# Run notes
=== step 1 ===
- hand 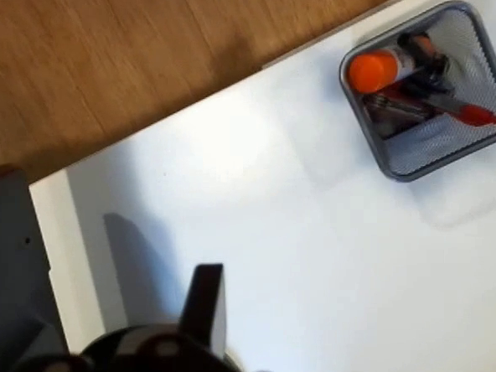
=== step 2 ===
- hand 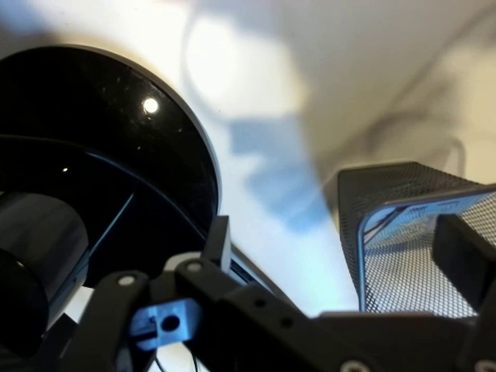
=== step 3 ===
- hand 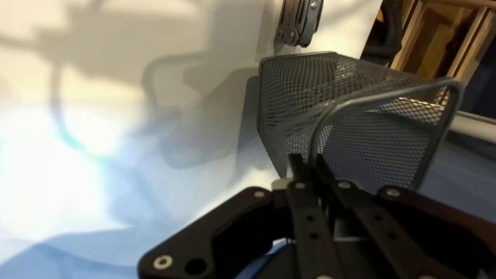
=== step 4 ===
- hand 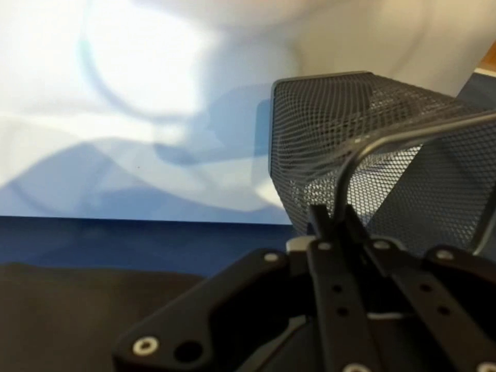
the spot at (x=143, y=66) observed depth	24.4 centimetres
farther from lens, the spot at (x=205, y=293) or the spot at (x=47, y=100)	the spot at (x=47, y=100)
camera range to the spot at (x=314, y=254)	12.2 centimetres
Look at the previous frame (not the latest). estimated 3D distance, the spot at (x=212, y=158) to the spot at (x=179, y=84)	8.3 centimetres
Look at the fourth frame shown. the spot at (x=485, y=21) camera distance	26.4 centimetres
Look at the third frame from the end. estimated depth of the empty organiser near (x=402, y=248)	33.6 centimetres
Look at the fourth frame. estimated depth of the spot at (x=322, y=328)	8.0 centimetres
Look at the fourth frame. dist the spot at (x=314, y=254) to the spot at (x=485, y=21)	24.8 centimetres
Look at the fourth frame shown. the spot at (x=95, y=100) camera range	25.3 centimetres
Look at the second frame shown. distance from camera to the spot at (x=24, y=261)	17.0 centimetres
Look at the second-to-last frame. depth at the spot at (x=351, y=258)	8.7 centimetres
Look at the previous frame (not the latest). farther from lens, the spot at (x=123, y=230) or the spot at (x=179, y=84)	the spot at (x=123, y=230)
